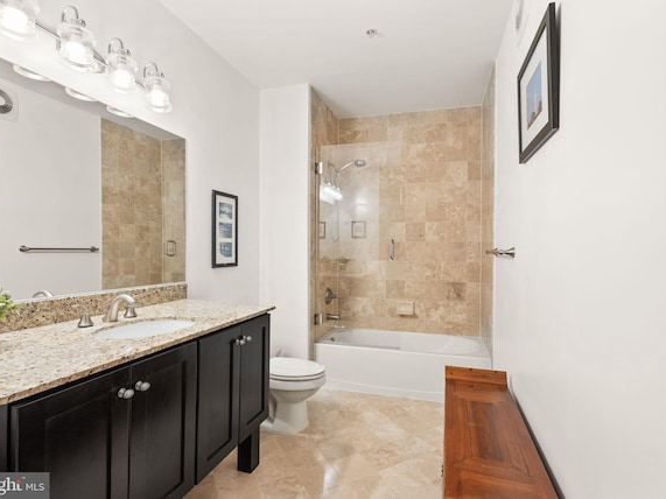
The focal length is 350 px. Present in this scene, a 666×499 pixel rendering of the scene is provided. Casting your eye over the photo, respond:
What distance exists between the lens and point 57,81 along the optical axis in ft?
5.20

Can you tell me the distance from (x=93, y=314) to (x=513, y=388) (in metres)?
2.08

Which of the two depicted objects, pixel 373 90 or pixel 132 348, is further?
pixel 373 90

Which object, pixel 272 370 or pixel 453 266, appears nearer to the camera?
pixel 272 370

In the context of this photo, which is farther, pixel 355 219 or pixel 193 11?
pixel 355 219

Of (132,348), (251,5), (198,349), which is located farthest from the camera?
(251,5)

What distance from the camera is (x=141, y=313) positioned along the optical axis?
183 centimetres

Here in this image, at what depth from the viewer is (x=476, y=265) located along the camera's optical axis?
3.46 meters

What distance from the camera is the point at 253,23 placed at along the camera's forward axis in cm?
225

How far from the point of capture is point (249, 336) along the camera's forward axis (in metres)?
1.85

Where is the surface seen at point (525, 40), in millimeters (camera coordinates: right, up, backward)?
(898, 975, -1626)

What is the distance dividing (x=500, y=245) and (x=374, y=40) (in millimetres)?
1616

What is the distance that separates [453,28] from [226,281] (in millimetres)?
2340

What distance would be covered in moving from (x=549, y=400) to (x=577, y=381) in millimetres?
280

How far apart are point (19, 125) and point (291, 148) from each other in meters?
1.94

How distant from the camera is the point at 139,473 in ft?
3.98

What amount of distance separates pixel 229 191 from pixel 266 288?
3.08 ft

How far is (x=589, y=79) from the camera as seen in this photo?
0.86 metres

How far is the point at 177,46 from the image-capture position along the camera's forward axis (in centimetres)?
222

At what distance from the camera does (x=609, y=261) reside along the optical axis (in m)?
0.75

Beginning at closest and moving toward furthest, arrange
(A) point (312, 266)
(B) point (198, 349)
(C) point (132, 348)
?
(C) point (132, 348), (B) point (198, 349), (A) point (312, 266)

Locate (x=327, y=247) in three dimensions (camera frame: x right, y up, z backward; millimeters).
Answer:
(-53, 17, -3430)

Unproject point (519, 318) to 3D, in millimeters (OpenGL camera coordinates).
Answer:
(894, -332, -1671)
